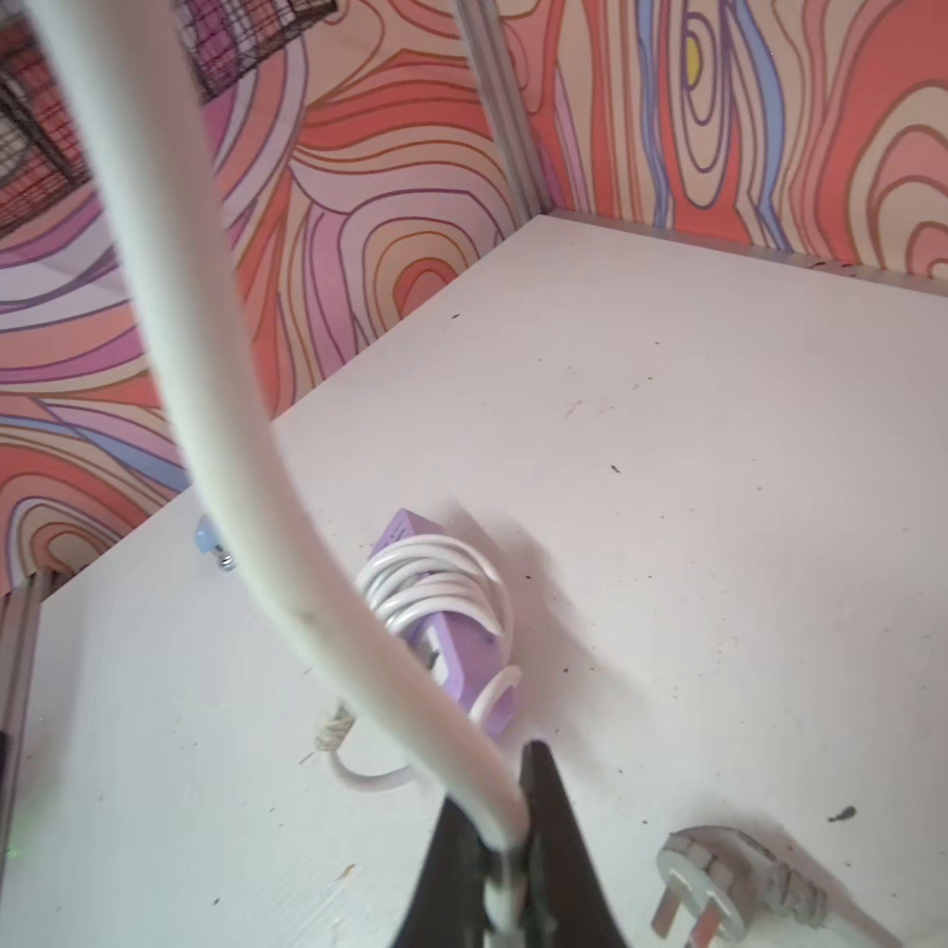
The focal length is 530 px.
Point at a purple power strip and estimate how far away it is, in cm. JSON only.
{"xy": [449, 637], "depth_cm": 24.9}
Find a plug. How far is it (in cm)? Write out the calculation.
Position in the image: (728, 880)
Edges: (665, 887), (818, 887)
Apparent span = 818 - 665 = 153 px
Physical span ~ 5.4 cm
Depth = focal length * physical span / apparent span = 530 * 5.4 / 153 = 18.7 cm
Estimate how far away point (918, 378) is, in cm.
32.2
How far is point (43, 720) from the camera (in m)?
0.432
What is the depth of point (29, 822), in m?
0.371
